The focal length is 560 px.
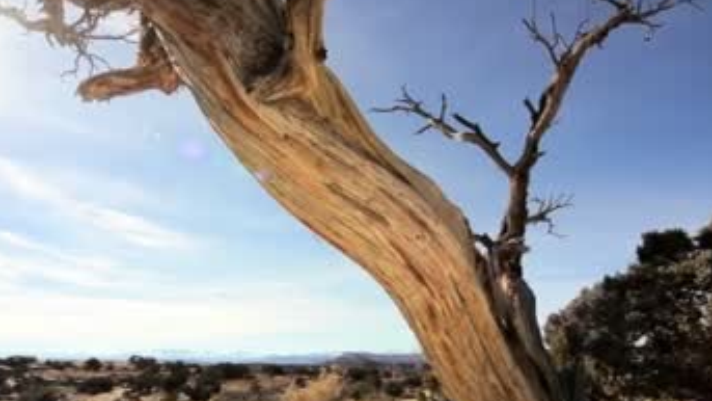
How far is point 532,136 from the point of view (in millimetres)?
3420

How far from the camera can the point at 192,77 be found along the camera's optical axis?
2.05 m

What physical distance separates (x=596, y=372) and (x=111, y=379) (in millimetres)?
31836

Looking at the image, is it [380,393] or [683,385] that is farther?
[380,393]

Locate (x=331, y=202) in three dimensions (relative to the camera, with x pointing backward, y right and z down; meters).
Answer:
(-1.97, -0.08, 0.01)

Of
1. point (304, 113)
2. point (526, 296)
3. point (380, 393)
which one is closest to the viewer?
point (304, 113)

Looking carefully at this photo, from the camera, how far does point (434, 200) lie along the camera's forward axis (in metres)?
1.98

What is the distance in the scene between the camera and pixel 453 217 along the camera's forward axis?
6.57ft

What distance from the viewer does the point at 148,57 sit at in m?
2.54

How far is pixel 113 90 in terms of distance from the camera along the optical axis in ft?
8.91

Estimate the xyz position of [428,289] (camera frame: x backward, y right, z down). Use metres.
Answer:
(-2.01, 0.27, 0.32)

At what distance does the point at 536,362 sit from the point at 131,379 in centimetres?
3384

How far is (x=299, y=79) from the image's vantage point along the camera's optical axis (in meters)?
1.85

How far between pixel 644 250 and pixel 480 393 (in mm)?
7075

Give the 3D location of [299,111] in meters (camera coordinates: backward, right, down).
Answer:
(-1.88, -0.18, -0.29)

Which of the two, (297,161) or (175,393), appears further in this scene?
(175,393)

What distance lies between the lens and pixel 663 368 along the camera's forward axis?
22.8 feet

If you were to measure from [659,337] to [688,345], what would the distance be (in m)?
0.33

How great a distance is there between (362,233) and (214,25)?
0.88m

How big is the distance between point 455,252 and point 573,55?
7.22ft

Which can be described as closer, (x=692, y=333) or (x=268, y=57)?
(x=268, y=57)

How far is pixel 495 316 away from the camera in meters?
2.01

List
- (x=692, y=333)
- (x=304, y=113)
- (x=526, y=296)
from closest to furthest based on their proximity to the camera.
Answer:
(x=304, y=113) < (x=526, y=296) < (x=692, y=333)
